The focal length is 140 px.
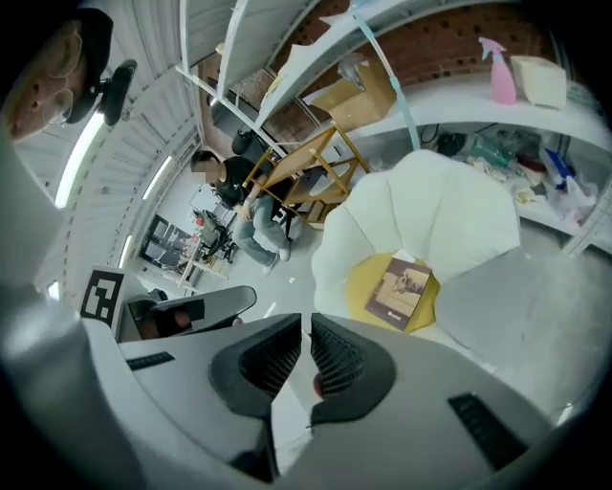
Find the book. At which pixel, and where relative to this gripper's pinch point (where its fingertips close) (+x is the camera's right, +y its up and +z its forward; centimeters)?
(403, 291), offset (35.3, -12.2, 31.5)

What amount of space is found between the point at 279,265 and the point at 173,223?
505.3 centimetres

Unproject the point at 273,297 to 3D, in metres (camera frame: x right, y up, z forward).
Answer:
(-0.286, -0.552, 1.336)

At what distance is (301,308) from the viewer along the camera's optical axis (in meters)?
1.037

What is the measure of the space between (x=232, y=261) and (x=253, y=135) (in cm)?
230.1

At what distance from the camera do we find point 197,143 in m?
3.514

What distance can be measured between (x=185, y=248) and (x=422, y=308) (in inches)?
153.34

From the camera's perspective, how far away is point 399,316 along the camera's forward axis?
0.387m

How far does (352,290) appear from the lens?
1.957 ft

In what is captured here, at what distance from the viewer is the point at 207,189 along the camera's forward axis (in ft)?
14.086

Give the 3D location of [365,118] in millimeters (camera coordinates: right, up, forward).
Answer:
(276, 533, 486)

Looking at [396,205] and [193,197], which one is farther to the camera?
[193,197]

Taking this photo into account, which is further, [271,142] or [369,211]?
[271,142]

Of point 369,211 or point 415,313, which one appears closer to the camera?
point 415,313

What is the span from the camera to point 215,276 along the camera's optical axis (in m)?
3.131

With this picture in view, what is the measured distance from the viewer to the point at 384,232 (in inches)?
21.37

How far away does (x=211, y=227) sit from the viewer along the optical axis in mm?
2457

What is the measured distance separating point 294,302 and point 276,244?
0.562 metres
